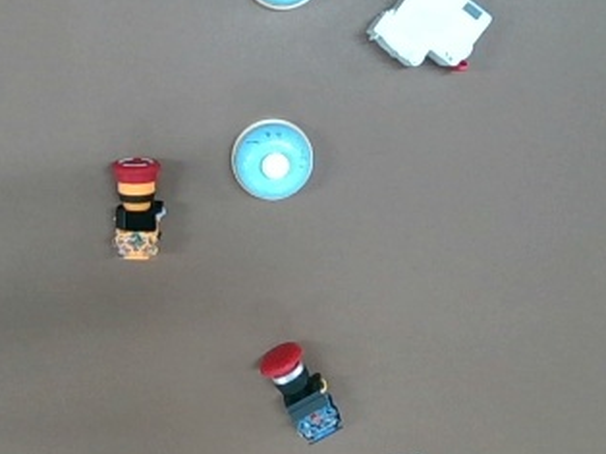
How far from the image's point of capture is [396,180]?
0.614 metres

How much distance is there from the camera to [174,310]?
24.44 inches

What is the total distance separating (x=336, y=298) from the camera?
2.070 feet

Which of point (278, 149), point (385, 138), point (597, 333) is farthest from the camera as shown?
point (597, 333)

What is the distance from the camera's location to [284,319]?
63.1cm

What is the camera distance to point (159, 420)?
25.25 inches

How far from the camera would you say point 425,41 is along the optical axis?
1.828 feet

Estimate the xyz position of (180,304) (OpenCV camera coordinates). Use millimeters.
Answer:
(-103, 64, 620)

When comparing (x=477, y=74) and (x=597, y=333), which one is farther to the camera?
(x=597, y=333)

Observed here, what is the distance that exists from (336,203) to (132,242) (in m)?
0.167

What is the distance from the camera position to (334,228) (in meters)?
0.618

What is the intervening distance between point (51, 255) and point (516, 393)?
409mm

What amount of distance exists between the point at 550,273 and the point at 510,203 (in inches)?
2.72

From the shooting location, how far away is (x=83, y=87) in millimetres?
575

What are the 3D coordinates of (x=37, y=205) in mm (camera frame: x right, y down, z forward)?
(-217, -17, 591)

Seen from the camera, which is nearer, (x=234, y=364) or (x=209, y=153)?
(x=209, y=153)

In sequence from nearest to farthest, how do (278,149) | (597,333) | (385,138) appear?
(278,149), (385,138), (597,333)

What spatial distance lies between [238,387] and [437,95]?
0.292m

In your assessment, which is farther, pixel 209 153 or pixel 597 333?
pixel 597 333

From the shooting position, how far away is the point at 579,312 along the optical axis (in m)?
0.652

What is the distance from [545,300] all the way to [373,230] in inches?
6.13

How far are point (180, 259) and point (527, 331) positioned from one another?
296 millimetres

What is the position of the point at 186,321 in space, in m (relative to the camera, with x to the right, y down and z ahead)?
(-0.099, 0.079, 0.624)
